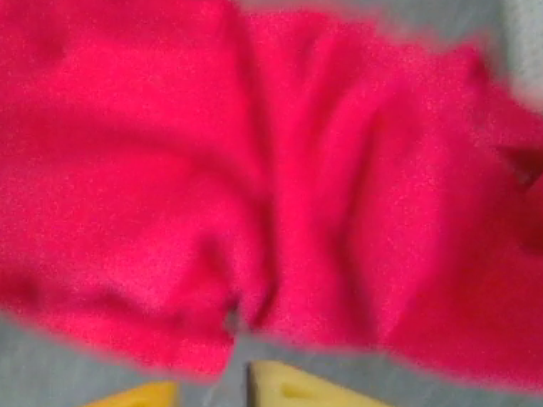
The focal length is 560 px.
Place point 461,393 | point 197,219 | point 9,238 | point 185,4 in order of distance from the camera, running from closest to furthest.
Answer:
point 9,238 < point 197,219 < point 185,4 < point 461,393

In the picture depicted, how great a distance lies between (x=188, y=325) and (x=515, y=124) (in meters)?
0.264

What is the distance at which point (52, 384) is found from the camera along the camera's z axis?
0.938ft

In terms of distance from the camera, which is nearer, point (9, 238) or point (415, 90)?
point (9, 238)

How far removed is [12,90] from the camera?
0.867 feet

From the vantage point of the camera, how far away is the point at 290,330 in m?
0.322

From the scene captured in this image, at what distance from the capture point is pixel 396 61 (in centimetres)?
33.1

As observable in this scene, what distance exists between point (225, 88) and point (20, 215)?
12.5cm

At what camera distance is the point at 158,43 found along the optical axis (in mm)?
290

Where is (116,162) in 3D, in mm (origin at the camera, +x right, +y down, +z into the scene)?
(-76, -20, 269)

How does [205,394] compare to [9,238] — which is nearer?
[9,238]

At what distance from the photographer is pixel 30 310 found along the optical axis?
0.271m

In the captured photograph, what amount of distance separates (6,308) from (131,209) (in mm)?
86

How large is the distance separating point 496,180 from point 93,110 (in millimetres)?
245

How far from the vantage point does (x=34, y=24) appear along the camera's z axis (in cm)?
27.9

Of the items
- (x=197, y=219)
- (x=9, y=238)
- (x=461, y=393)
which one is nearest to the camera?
(x=9, y=238)

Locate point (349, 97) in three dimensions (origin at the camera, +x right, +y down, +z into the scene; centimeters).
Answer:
(4.3, -5.9, 31.8)

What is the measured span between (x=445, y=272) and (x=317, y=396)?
0.275 m

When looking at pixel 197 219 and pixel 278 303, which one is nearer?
pixel 197 219

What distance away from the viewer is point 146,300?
0.280 metres

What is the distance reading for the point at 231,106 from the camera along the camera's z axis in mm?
300

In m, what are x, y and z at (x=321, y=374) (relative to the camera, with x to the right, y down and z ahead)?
(0.031, 0.109, 0.366)

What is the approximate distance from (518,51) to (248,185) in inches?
11.60
